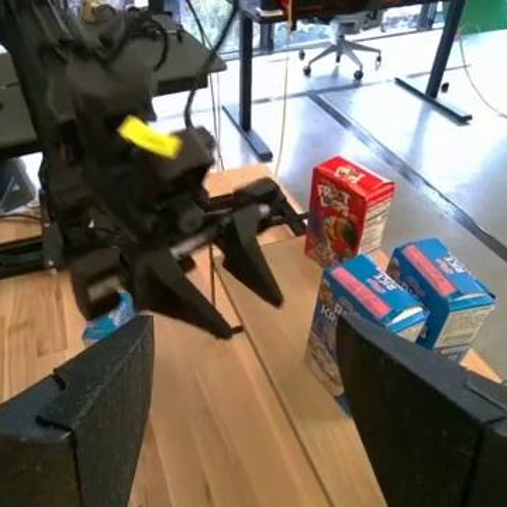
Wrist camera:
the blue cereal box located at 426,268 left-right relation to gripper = right
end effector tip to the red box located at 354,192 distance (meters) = 0.37
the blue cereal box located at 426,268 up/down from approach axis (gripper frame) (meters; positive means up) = -0.08
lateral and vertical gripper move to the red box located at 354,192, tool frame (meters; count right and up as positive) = 0.13, -0.04
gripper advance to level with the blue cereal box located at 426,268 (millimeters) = 230
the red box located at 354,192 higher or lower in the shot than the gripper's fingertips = higher
